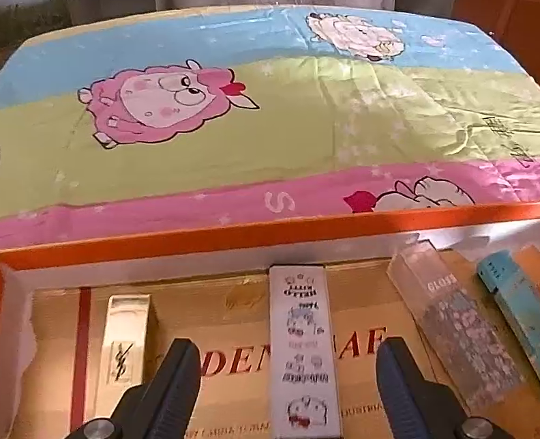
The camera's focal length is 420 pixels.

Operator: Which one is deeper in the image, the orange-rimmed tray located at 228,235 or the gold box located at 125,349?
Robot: the orange-rimmed tray
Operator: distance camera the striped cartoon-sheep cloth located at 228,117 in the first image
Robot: 27.2 centimetres
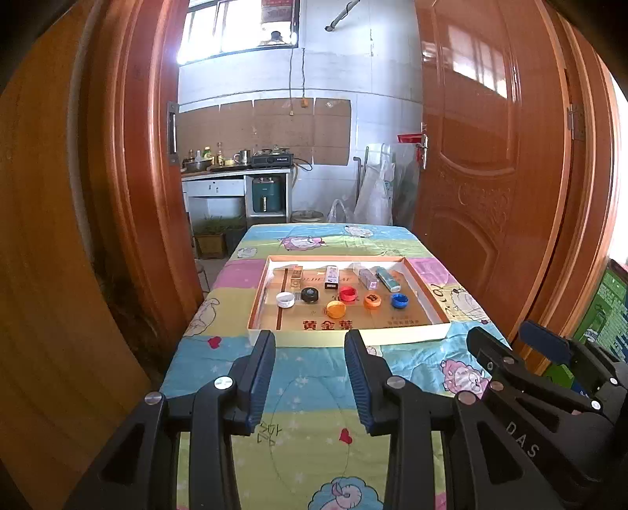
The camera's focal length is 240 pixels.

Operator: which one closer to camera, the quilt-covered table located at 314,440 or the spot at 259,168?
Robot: the quilt-covered table located at 314,440
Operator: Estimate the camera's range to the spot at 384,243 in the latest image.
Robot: 66.2 centimetres
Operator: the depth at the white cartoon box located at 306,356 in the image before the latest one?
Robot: 15.1 centimetres
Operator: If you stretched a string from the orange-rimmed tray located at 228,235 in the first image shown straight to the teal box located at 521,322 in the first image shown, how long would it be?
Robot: 13.9 centimetres
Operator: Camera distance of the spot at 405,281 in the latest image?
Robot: 47.4 centimetres
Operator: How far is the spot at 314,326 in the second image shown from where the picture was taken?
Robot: 36.1 centimetres
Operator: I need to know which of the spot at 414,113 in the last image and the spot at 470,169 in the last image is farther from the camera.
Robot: the spot at 414,113 in the last image
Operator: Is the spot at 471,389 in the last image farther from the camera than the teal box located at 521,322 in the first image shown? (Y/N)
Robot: Y
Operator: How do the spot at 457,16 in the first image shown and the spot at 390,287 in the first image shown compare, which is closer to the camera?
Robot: the spot at 390,287 in the first image shown
